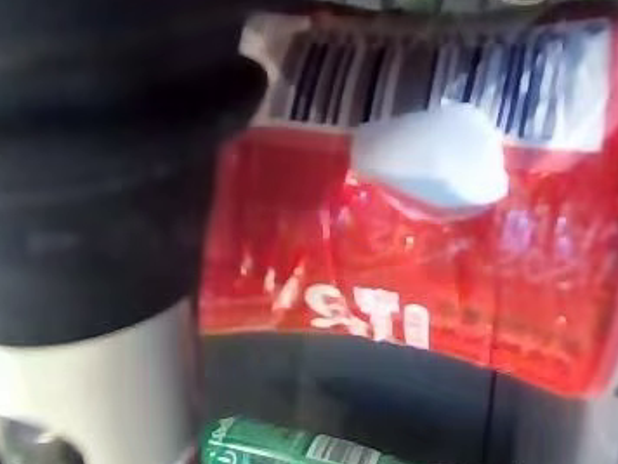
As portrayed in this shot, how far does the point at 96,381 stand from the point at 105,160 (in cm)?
3.1

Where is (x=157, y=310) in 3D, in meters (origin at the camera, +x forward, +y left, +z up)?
(0.070, 0.020, -0.010)

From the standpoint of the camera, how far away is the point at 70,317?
65 millimetres

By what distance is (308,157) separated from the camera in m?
0.08

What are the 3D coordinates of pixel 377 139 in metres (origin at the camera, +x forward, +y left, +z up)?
(0.077, -0.010, 0.014)

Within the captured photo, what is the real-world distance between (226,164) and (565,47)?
0.174 ft

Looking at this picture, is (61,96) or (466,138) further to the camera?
(466,138)

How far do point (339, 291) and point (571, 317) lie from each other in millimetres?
34

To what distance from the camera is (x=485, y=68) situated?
74 mm

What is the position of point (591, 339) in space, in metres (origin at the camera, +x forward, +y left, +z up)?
(0.075, -0.041, -0.015)

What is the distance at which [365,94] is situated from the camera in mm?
79

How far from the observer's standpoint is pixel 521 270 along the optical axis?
0.07 m

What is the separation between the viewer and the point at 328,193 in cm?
8.0

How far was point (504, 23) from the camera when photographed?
2.99 inches

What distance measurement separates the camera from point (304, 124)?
8.0 centimetres

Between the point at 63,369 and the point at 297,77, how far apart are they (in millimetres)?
53

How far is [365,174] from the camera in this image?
77 mm

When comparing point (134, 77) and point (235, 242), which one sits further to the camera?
point (235, 242)

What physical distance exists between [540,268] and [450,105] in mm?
27

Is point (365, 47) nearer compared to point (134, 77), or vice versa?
point (134, 77)

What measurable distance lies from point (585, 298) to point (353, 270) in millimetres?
33
